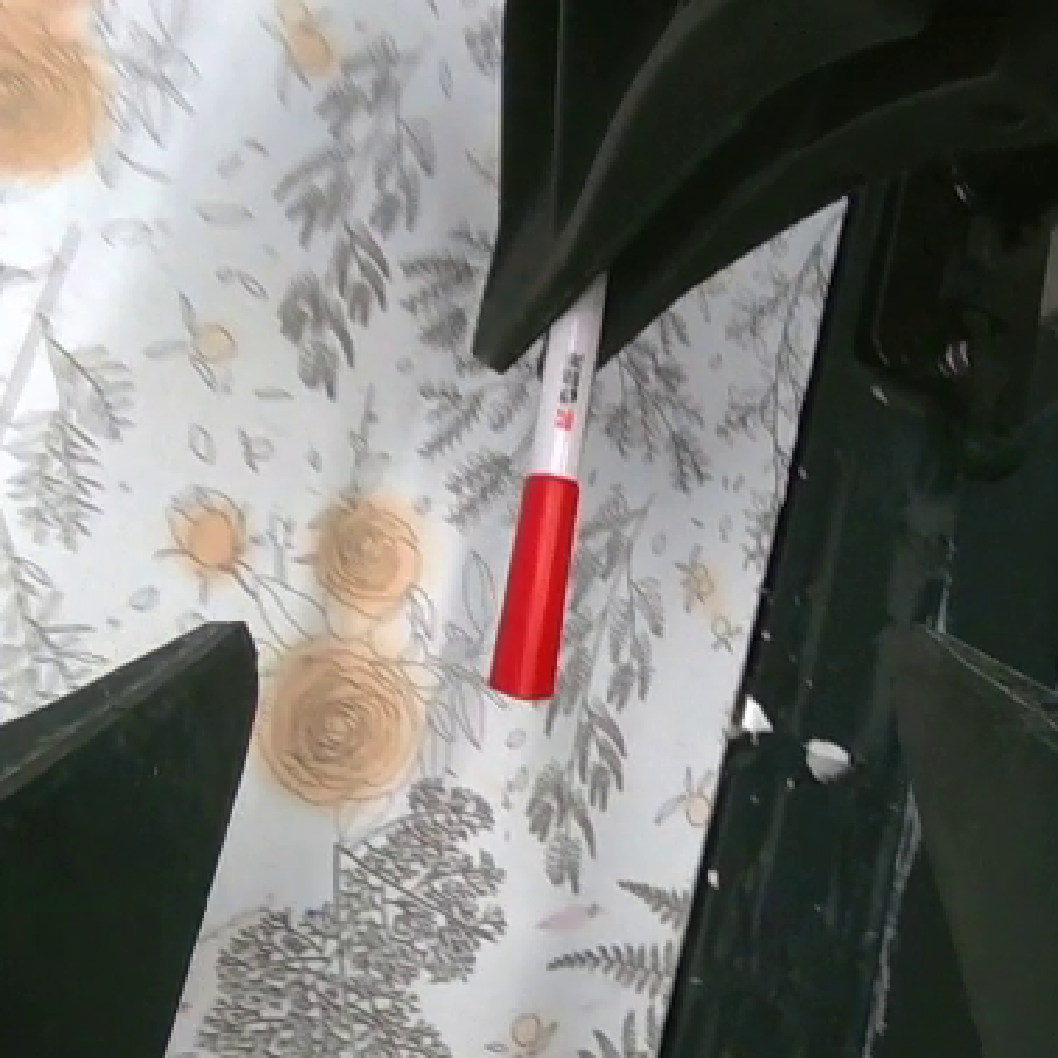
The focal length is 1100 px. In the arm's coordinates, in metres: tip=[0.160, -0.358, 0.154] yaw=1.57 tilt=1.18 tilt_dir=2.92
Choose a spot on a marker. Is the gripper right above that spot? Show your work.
Marker: pixel (530, 633)
Spot straight below the gripper: (326, 714)
Error right in the picture ≈ 0.016 m
Error up in the picture ≈ 0.010 m
Picture right, in the arm's axes = (cos(yaw), sin(yaw)) = (cos(1.57), sin(1.57)) = (0.001, 1.000)
Picture up, in the arm's axes = (-sin(yaw), cos(yaw)) = (-1.000, 0.001)
Move = error right × picture right + error up × picture up = 0.016 × (0.001, 1.000) + 0.010 × (-1.000, 0.001) = (-0.010, 0.016) m
New position = tip + move = (0.160, -0.358) + (-0.010, 0.016) = (0.150, -0.342) m
Distance to move = √((-0.010)² + 0.016²) = 0.019 m
Lined up (within 0.02 m)? 0.019 < 0.02, so yes
